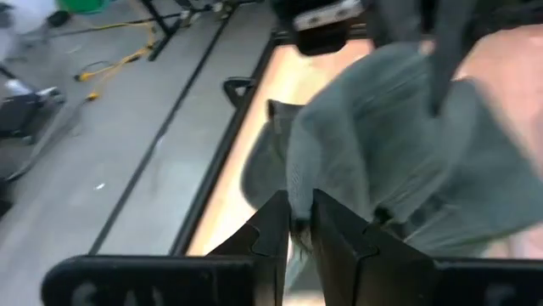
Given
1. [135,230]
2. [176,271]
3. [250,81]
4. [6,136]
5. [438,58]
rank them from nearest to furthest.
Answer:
1. [176,271]
2. [438,58]
3. [250,81]
4. [135,230]
5. [6,136]

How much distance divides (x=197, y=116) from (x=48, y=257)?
126.9cm

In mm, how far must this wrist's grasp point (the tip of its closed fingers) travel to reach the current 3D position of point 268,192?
319

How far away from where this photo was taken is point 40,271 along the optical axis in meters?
1.626

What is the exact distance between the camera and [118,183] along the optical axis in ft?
6.025

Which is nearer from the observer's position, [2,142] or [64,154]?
[64,154]

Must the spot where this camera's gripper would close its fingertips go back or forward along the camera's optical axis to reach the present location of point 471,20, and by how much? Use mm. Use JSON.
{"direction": "forward", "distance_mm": 23}

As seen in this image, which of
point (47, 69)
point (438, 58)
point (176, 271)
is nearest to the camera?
point (176, 271)

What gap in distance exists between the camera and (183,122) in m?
1.970

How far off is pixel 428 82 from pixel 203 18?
305.4cm

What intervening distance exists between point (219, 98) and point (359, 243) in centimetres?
202.0

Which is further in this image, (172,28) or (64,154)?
(172,28)

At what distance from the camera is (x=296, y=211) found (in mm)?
97

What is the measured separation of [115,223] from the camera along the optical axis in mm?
1651

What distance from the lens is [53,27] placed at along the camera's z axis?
145.14 inches

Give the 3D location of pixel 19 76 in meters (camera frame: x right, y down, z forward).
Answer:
(-3.142, -0.978, 3.352)

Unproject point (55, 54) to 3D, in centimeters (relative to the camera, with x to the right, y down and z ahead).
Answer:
(-273.3, -125.9, 339.8)

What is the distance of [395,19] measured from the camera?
0.156 meters

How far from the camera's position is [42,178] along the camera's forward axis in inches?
83.62

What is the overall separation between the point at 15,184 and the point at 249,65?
6.882 ft

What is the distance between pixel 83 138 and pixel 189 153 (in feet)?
3.729

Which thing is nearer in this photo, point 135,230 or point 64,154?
point 135,230

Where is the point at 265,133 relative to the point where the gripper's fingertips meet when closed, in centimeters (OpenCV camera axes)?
(-2.4, -5.3, 31.6)

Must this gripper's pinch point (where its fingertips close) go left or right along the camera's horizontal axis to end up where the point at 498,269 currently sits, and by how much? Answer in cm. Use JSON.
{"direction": "right", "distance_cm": 1.9}

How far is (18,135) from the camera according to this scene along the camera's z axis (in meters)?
2.355

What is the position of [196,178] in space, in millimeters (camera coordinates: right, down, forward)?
(-464, 139, 1643)

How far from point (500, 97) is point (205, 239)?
0.507 m
